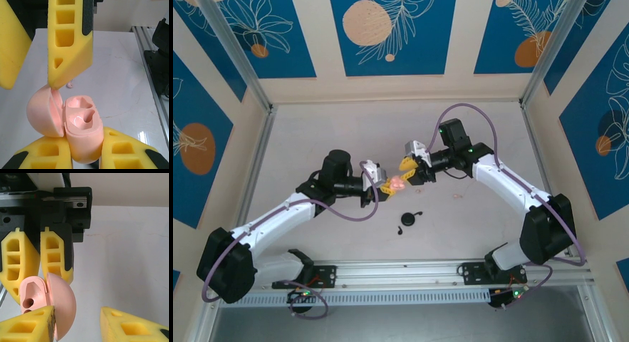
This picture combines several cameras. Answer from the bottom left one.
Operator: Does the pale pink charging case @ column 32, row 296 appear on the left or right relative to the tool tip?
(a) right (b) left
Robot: b
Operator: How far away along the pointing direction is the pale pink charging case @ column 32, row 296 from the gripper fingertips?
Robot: 0.018 metres
